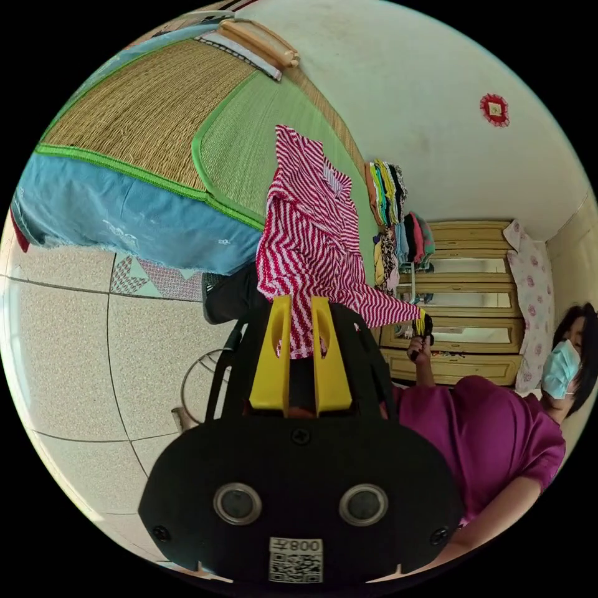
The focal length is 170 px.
- pixel (382,288) distance from pixel (167,278) (centimeters): 132.2
- estimated depth of pixel (382,288) (centimeters): 117.1
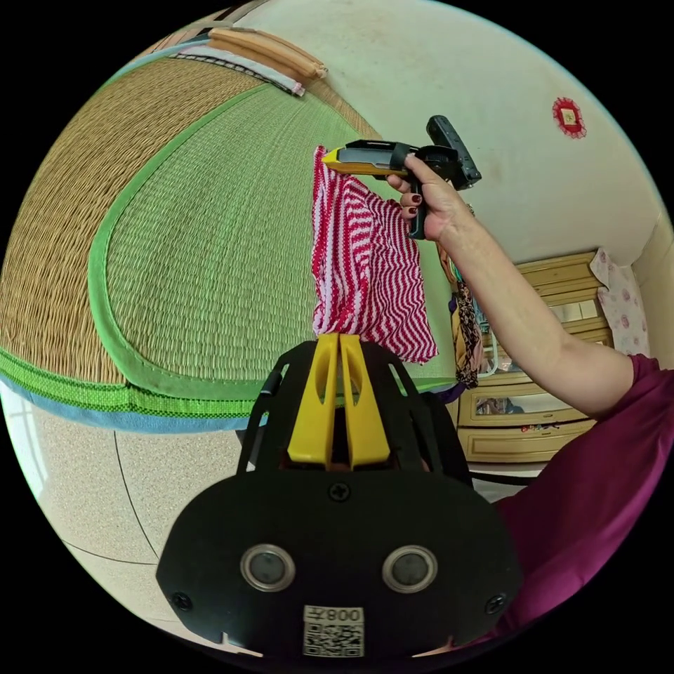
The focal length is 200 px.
- pixel (253,309) distance from pixel (488,404) (centimeters): 244.2
- estimated depth of pixel (307,334) (centimeters): 23.3
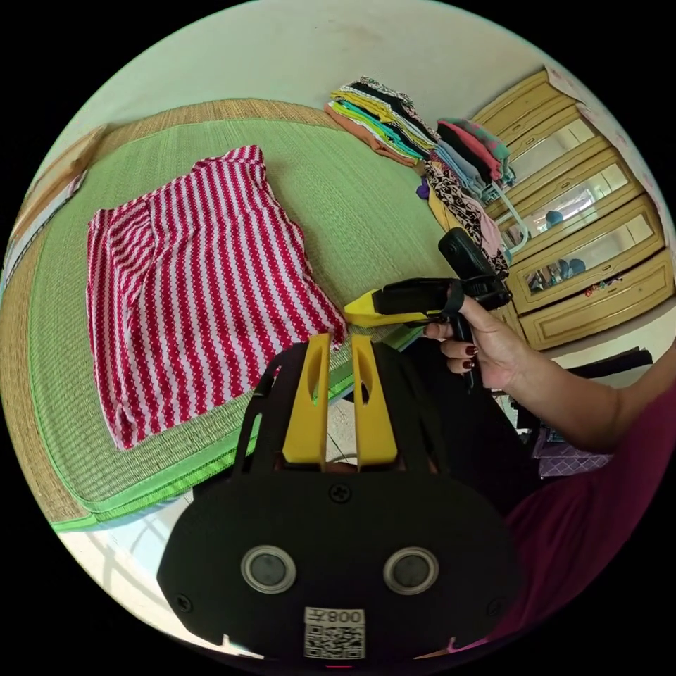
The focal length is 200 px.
- pixel (275,315) distance from pixel (255,203) (centimeters): 20.7
- estimated depth of pixel (344,192) (centimeters): 41.0
